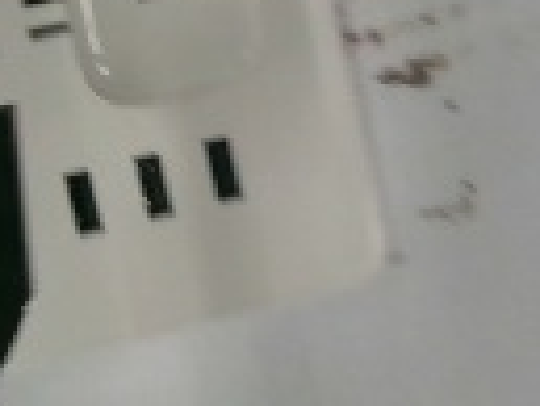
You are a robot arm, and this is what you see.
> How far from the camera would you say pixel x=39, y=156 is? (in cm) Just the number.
17.6
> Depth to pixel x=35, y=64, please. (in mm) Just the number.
174
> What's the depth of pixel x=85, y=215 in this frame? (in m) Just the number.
0.178
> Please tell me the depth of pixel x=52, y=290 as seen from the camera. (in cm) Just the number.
18.0
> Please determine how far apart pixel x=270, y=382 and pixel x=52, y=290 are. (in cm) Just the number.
6.1
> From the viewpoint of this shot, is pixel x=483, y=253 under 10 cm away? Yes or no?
no
